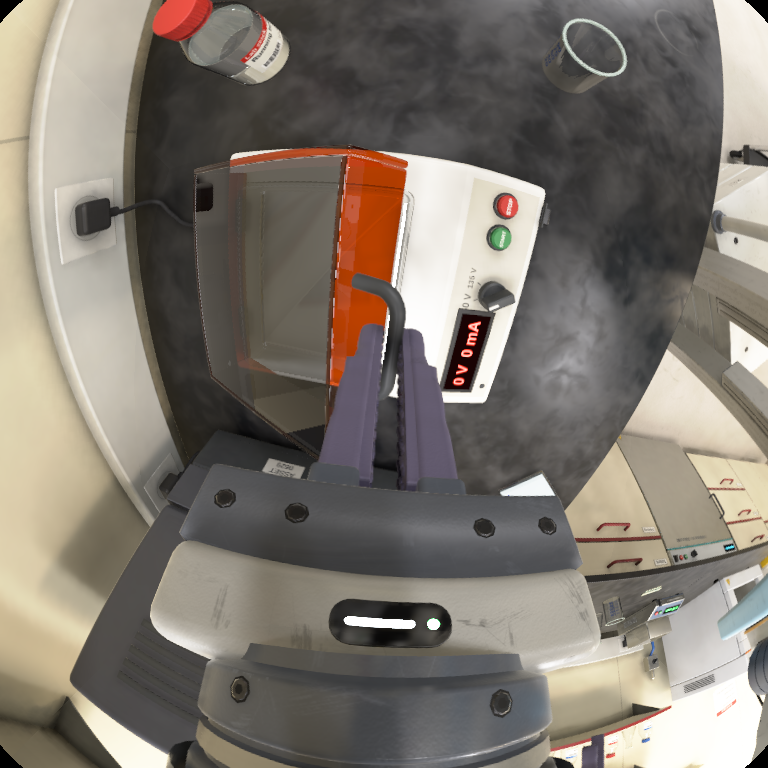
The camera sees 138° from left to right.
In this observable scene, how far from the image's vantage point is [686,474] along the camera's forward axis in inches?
42.64

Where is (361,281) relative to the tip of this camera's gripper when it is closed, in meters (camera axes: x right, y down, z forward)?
(-0.014, -0.025, -0.022)

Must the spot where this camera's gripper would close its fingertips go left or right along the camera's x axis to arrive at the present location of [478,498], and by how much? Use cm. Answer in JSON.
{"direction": "right", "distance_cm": 1.7}

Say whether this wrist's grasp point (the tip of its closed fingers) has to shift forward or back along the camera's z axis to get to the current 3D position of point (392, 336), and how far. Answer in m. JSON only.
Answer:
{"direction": "back", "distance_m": 0.019}

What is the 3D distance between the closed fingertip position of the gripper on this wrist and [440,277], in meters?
0.11

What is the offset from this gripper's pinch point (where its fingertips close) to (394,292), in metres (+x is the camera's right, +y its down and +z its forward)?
(0.001, -0.018, -0.027)

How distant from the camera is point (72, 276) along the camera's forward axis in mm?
205

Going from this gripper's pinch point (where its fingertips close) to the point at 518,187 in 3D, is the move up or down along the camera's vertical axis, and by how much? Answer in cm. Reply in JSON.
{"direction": "up", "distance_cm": 13.2}

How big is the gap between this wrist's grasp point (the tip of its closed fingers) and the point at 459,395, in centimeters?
16.4

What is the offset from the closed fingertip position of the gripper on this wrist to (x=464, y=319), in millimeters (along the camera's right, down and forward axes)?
(65, -32, 94)

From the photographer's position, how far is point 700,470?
1.11m

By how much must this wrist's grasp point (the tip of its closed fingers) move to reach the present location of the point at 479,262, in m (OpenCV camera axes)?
(0.073, -0.075, 0.069)

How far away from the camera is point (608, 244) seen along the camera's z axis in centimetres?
24.5

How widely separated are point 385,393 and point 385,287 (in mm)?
55

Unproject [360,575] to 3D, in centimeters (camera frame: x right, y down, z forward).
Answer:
(-0.4, 3.2, 4.7)

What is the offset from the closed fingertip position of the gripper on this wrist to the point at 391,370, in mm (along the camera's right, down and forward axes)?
(0, 16, -9)

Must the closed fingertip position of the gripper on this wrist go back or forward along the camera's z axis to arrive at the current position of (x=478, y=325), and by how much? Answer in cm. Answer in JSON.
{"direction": "forward", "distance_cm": 9.9}

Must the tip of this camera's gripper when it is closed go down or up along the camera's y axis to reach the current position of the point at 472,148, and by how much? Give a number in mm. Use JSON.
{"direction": "up", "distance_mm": 191}
